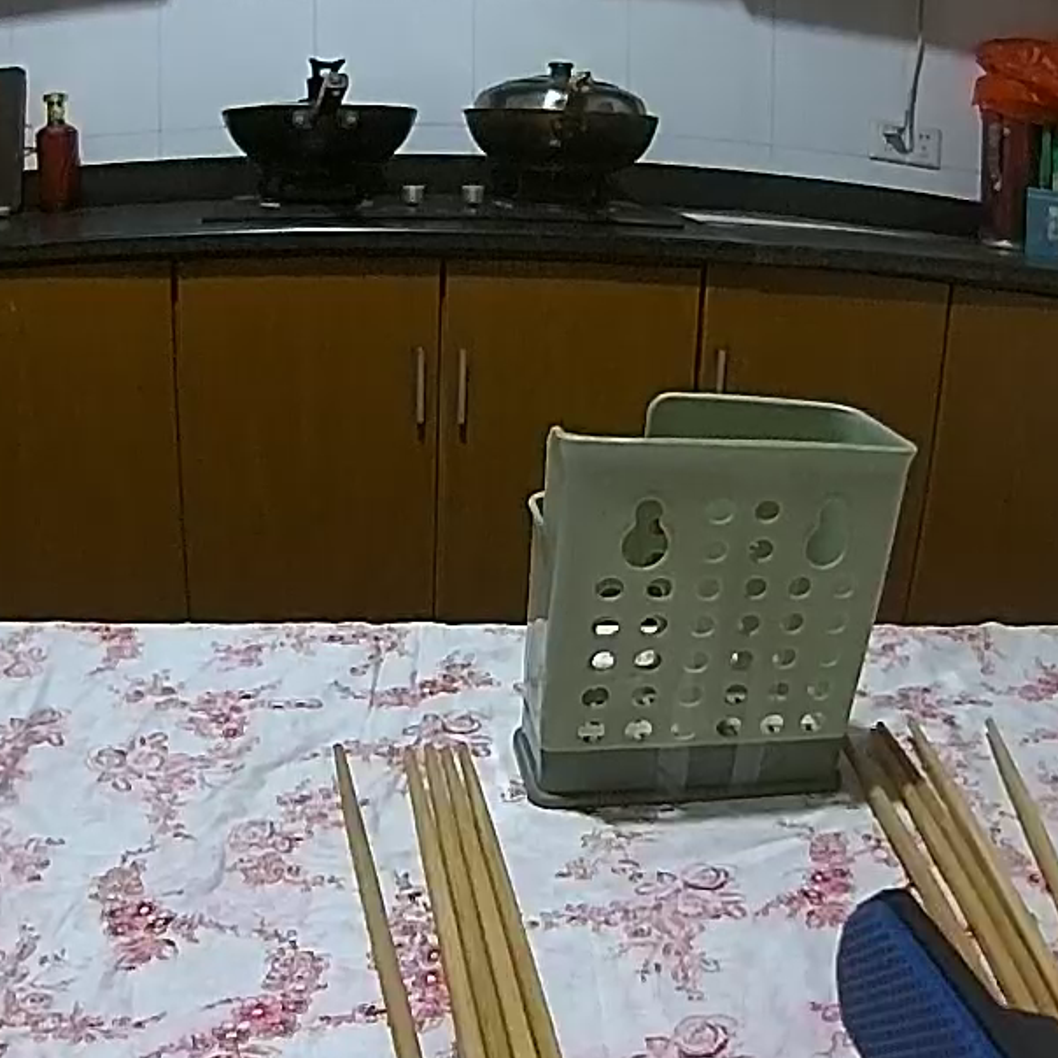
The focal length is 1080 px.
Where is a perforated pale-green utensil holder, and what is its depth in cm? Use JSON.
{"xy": [710, 556], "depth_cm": 36.5}
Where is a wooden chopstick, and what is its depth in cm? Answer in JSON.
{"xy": [379, 934], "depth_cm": 33.2}
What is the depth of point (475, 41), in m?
1.86
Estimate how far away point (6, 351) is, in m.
1.50
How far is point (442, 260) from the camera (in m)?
1.47
